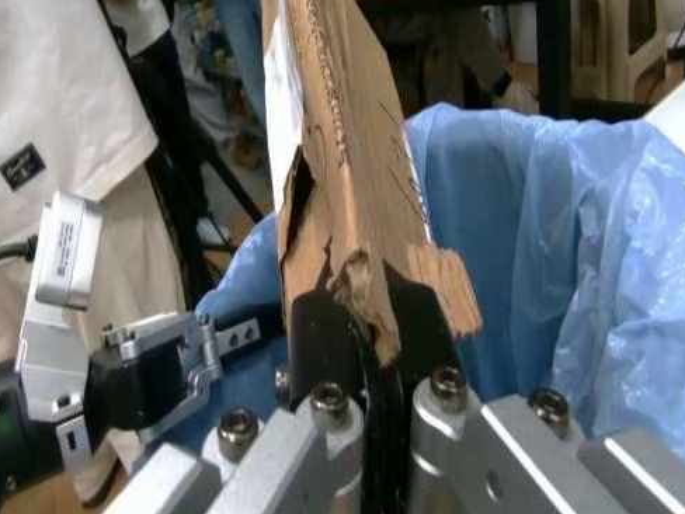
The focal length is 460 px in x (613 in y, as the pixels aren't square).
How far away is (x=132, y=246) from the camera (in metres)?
0.675

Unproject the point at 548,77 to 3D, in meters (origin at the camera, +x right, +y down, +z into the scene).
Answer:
(0.467, -0.305, 1.077)

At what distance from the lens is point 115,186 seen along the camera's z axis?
25.50 inches

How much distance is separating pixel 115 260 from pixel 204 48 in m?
2.373

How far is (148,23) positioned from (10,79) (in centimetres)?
165.8

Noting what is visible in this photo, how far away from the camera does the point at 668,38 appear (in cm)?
208.7

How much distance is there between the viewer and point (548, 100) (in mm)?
1100

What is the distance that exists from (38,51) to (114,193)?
0.550 ft

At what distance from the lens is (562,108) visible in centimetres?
109.2

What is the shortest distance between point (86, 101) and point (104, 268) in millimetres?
188

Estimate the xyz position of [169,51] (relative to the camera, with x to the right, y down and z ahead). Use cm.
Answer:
(-82.7, -73.8, 212.2)

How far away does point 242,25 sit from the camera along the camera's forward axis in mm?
2128

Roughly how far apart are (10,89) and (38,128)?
47mm

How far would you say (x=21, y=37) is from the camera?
1.814 ft

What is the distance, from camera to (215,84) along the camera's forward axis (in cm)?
294.6

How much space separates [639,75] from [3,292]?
2.286 metres

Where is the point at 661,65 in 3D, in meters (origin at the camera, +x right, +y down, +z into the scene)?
(1.375, -0.619, 2.077)

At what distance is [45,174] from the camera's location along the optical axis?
59.6 centimetres
